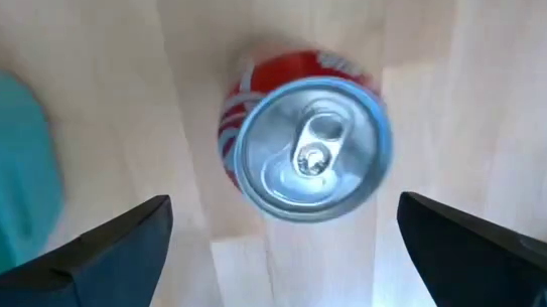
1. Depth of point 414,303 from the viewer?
I'd estimate 32.5 cm.
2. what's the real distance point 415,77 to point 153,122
Best guess: 18.3 cm.
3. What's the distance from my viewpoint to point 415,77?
About 23.1 cm.
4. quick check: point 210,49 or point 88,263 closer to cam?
Point 88,263.
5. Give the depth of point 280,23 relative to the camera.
The depth is 20.7 cm.
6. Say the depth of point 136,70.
Roughly 20.7 cm.
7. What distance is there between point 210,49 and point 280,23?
Best guess: 4.7 cm.
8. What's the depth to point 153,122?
22.2 cm, roughly.
